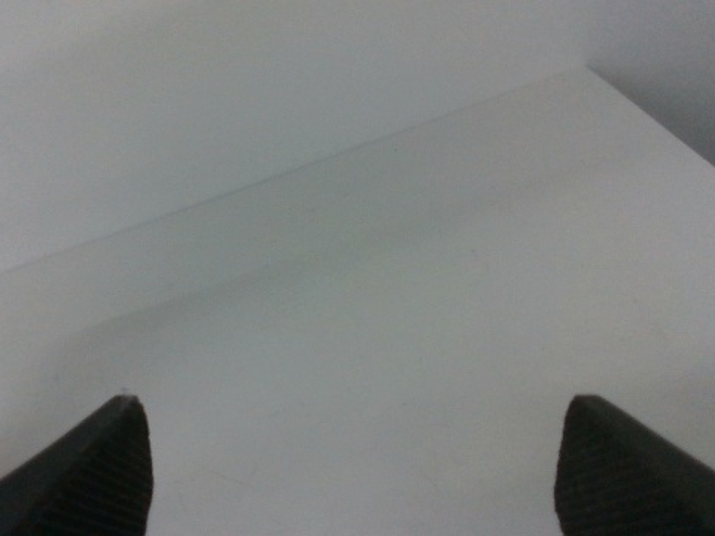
Q1. From where this photo was taken, how far away is the point at x=268, y=133, in cm?
A1. Around 60.7 cm.

Q2. From where this photo was taken, how far away is the point at x=626, y=496, in cm?
A2. Around 9.8 cm.

Q3. From where this photo was taken, how far away is the point at x=195, y=319, in cm?
A3. Around 46.4 cm.

Q4. From where this photo was taken, how far away is the point at x=481, y=32, in cm?
A4. Around 58.6 cm.

Q5. From where this photo was taken, how far away is the point at x=645, y=274, in cm?
A5. Around 36.8 cm.

Q6. From where this photo was taken, how far away is the point at x=350, y=365, in cm?
A6. Around 37.4 cm.

Q7. Where along the depth axis is the point at x=172, y=124, counting from the camera, in cm?
A7. Around 58.9 cm.

